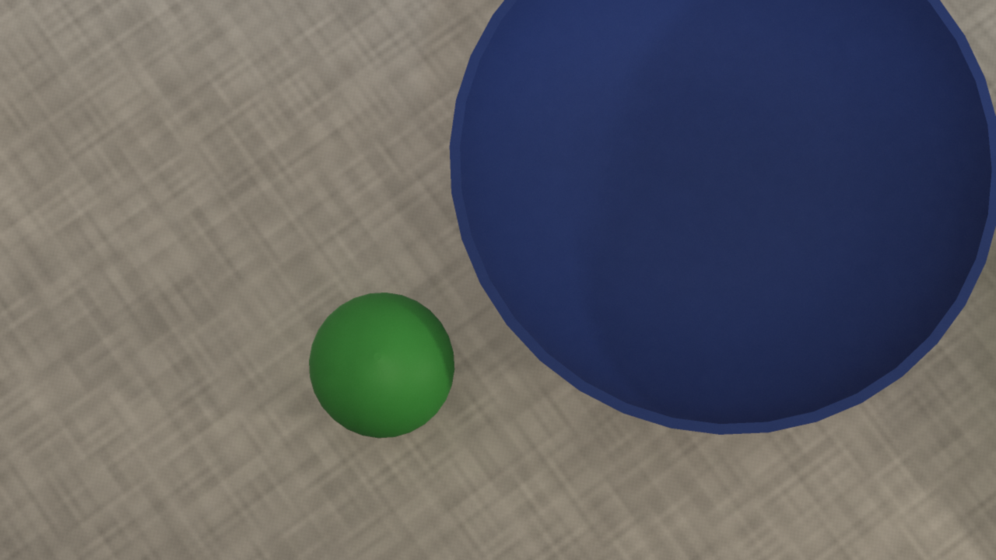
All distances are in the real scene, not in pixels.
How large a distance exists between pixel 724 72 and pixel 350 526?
18.2 cm

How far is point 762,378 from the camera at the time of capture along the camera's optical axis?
507 mm

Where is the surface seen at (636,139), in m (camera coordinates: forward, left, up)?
(0.534, -0.043, 0.044)

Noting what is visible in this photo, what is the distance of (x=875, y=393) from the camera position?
0.480m

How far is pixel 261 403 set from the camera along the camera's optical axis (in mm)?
524

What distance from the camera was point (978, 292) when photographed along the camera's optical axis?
0.531m

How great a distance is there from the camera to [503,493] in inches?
20.45

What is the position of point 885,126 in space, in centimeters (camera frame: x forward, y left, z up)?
(52.5, -11.9, 4.7)

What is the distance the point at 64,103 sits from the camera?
1.767 feet

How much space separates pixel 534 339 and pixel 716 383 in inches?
2.40

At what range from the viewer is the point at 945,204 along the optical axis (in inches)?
20.03

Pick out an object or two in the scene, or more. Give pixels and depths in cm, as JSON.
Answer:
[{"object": "ball", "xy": [381, 365], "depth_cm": 48.3}]

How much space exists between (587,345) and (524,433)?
37mm

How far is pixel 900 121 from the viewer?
0.522m

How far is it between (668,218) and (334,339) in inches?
4.46
